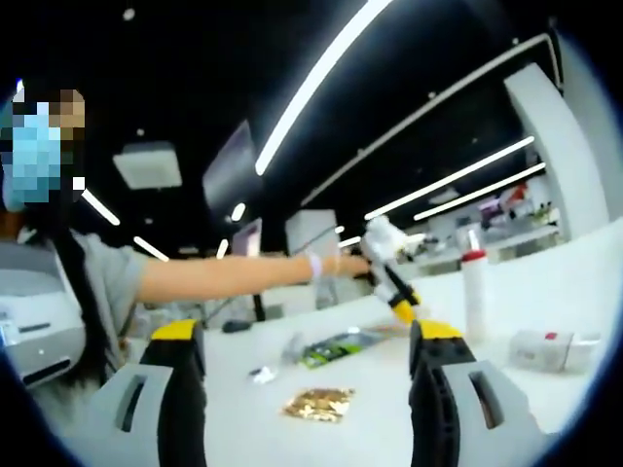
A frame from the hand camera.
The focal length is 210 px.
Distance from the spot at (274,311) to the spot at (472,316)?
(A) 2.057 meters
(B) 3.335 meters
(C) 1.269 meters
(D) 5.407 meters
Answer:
A
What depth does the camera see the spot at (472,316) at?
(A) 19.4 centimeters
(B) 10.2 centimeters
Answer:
A
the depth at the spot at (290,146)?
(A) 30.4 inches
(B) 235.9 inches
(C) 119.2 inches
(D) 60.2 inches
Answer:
C
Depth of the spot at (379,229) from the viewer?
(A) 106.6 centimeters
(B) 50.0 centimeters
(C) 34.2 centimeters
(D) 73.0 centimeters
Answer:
C
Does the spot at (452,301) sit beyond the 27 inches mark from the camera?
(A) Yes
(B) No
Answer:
B
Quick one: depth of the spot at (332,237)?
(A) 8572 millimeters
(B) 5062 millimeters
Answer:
B
